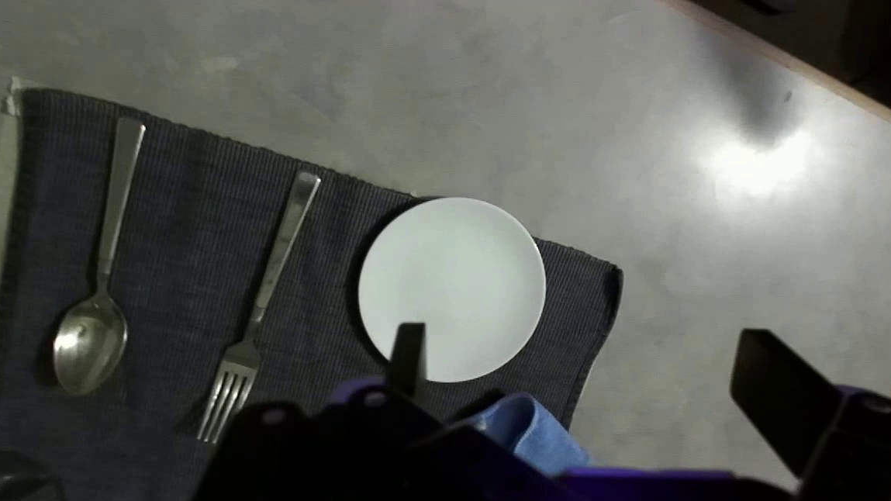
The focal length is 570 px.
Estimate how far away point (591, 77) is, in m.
0.424
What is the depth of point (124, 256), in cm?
38.3
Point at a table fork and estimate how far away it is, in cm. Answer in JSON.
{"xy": [240, 359], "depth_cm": 41.1}
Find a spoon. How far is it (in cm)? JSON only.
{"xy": [92, 336], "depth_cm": 38.2}
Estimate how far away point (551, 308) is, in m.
0.450
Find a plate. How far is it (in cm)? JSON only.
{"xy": [454, 272], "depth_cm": 42.5}
